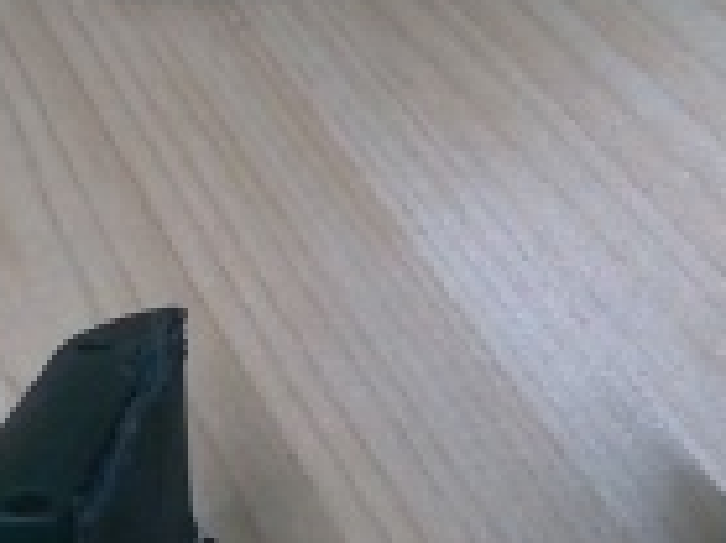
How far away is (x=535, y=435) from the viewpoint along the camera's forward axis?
112 millimetres

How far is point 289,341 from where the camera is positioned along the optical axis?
11.8 cm

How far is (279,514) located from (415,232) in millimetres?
35

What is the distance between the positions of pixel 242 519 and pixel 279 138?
1.84 inches

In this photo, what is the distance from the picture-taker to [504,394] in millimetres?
115

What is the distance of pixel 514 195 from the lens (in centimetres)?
12.8

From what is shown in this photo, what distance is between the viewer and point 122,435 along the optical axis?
0.237 feet

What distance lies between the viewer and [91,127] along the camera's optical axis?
0.14m

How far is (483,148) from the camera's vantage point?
132 millimetres

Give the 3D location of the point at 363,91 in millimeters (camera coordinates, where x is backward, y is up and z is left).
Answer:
(-137, 22, 0)

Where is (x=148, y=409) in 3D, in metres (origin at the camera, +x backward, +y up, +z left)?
(-0.078, -0.010, 0.015)

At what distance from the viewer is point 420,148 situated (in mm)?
132

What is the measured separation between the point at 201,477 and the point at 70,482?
46 mm

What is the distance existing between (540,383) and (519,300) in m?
0.01

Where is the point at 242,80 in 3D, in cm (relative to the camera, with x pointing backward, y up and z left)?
(-13.8, 2.3, 1.4)

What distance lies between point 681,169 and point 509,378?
34mm

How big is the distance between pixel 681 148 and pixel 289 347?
0.169 feet

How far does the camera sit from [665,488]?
0.357 ft
